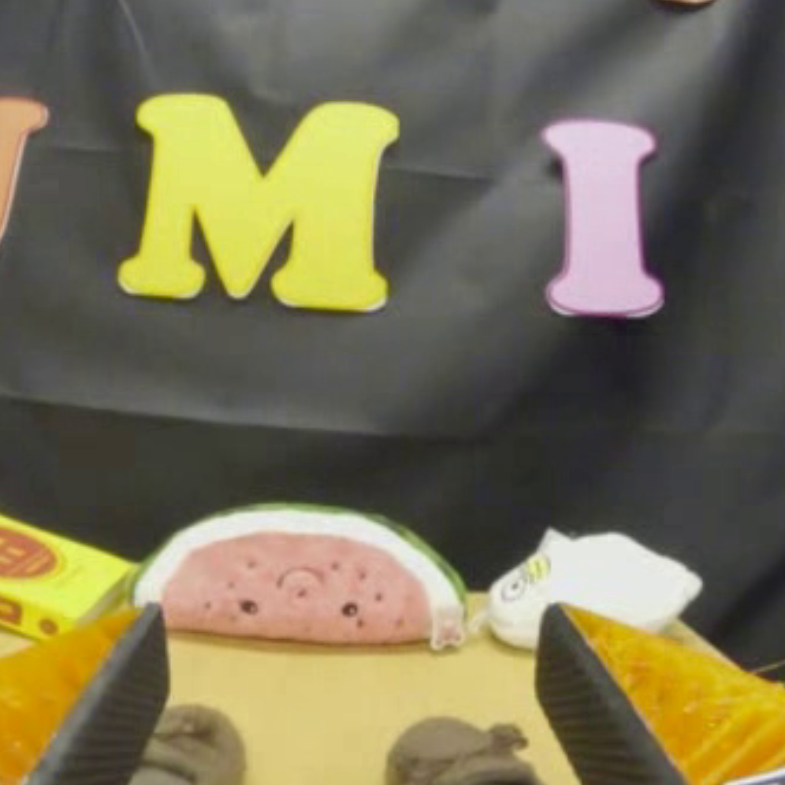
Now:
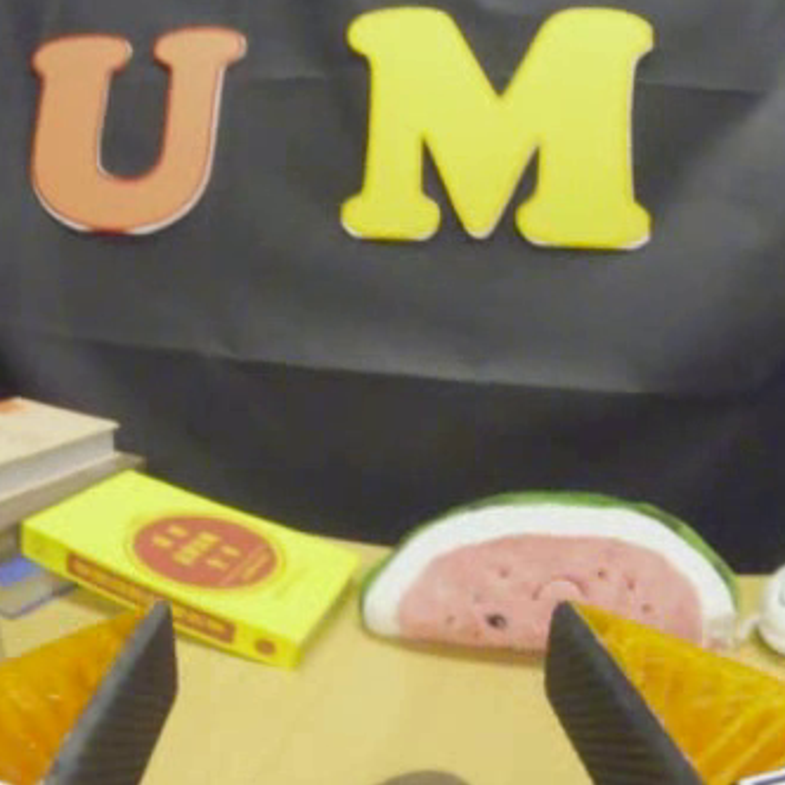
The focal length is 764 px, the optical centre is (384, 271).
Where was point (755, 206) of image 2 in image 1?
[481, 276]
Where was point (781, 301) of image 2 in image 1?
[502, 357]
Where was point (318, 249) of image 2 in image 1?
[95, 302]
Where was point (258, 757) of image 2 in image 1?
hidden
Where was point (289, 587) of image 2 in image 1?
[68, 580]
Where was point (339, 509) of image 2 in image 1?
[105, 526]
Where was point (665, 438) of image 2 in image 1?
[399, 474]
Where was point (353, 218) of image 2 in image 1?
[128, 277]
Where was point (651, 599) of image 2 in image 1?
[381, 589]
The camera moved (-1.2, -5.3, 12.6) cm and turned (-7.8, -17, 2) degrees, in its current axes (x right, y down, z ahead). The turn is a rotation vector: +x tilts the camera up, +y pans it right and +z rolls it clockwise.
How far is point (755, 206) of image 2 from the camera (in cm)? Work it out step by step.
Same point in image 1: (481, 276)
Lens distortion: too large to triangulate
Depth by eye ≈ 78.3 cm
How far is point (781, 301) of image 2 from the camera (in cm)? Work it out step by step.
Same point in image 1: (502, 357)
Lens distortion: too large to triangulate
Depth by eye ≈ 77.5 cm
